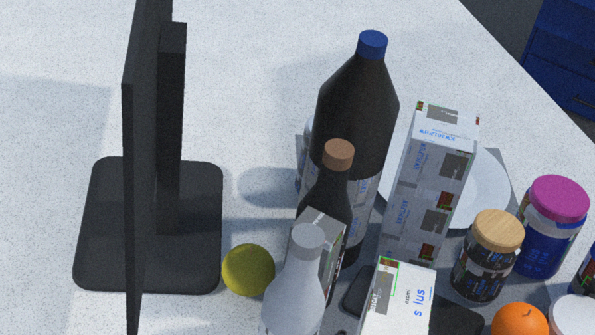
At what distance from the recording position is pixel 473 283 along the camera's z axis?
3.113 ft

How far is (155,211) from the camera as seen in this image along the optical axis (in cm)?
100.5

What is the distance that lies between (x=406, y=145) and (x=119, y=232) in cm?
35.8

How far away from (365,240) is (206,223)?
0.664 ft

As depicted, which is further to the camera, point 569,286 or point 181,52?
point 569,286

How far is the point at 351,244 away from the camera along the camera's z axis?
3.148 ft

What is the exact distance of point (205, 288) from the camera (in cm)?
92.8

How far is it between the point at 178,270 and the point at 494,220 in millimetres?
370

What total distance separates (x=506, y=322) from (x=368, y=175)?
22.6 centimetres

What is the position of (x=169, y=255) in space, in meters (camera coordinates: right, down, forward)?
(-0.152, 0.104, 0.956)

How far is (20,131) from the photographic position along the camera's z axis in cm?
109.1

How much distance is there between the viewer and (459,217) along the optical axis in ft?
3.494

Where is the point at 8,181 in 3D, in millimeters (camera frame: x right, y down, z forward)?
(-366, 18, 1022)

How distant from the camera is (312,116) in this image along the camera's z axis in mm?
1021

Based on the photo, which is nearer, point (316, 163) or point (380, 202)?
point (316, 163)

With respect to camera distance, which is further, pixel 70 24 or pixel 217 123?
pixel 70 24

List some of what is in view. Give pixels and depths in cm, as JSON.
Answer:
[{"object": "monitor", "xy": [147, 153], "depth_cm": 73.4}, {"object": "jar", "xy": [549, 224], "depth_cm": 94.8}, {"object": "bottle", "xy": [358, 121], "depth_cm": 82.4}]

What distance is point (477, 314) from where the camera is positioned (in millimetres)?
954
